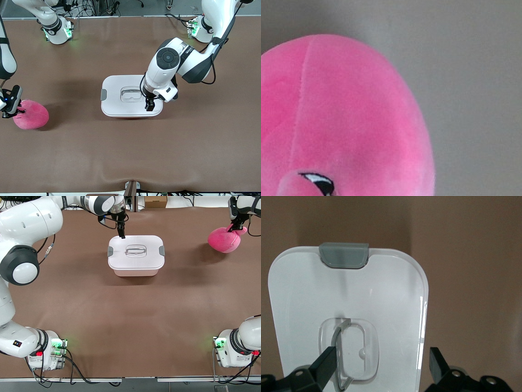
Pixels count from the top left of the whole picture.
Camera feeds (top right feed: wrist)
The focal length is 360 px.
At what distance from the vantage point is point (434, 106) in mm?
359

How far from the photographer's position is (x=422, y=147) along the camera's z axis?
0.324m

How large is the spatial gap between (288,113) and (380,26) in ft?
0.564

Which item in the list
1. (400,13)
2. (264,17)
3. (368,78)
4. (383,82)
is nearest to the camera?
(368,78)

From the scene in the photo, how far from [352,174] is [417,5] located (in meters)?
0.207

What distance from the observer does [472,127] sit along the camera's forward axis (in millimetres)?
368

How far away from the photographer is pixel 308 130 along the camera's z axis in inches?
7.65

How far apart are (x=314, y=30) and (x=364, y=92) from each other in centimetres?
13.1

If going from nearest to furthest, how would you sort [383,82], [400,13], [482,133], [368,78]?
[368,78], [383,82], [400,13], [482,133]

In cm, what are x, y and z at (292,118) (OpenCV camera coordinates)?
(-5.6, 1.2, 19.6)

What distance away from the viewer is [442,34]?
35.4cm

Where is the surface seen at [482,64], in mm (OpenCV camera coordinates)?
(87, -33, 365)

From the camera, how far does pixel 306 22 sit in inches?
12.92

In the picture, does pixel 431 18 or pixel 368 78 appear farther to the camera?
pixel 431 18

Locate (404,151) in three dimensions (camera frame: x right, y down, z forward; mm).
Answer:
(7, 34, 229)

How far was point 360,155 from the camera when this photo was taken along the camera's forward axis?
0.203 m

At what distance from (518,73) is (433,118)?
3.75 inches

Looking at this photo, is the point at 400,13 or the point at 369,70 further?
the point at 400,13

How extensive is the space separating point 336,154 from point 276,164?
1.31 inches

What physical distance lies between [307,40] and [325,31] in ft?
0.302

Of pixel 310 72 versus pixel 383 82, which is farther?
pixel 383 82

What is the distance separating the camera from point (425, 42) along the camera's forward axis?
0.352 metres

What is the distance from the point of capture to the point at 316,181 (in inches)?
5.88
